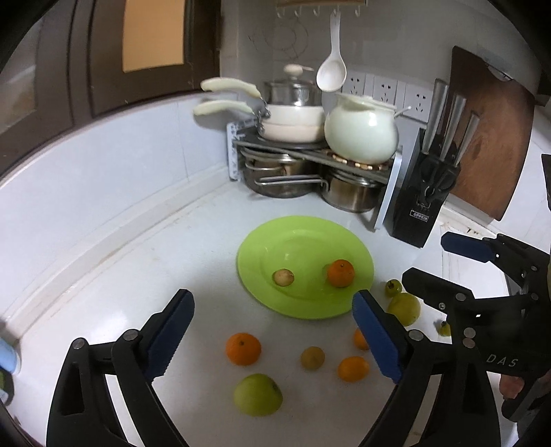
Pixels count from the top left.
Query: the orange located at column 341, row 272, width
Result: 4 cm.
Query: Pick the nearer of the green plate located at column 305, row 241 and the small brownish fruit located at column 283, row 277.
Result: The small brownish fruit.
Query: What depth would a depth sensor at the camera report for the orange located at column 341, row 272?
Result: 29 cm.
